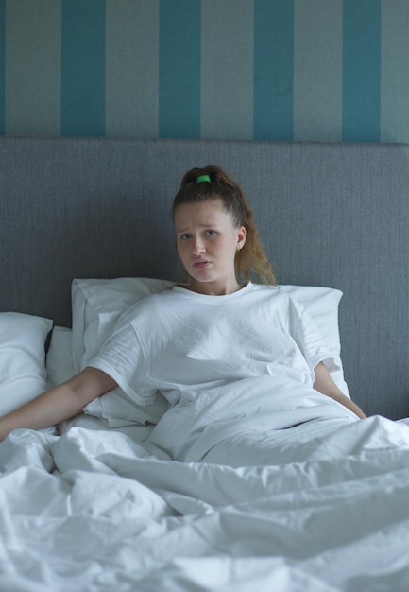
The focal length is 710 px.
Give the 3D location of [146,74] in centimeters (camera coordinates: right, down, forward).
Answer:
(-20, -76, 244)

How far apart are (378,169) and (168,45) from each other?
836 millimetres

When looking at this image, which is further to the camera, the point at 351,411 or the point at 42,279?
the point at 42,279

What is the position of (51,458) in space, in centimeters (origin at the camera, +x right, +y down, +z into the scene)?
(-33, 35, 152)

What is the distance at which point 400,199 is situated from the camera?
2.38 metres

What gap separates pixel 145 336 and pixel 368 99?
1.24 meters

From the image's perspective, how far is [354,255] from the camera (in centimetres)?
235

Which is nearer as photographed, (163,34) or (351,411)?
(351,411)

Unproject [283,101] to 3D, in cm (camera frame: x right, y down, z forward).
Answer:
(28, -68, 248)

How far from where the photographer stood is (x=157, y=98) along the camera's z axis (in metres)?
2.44

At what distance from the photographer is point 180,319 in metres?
1.95

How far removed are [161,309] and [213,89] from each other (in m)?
0.91

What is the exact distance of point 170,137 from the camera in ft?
7.99

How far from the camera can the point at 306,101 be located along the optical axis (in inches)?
98.0

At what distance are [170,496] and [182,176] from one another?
129 cm

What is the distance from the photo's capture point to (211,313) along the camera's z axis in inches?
76.9

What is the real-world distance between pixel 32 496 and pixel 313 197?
4.72 ft

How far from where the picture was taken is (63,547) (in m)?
1.05

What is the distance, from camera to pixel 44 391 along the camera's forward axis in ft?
6.44

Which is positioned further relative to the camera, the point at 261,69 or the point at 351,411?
the point at 261,69

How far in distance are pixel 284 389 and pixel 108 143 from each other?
102 cm
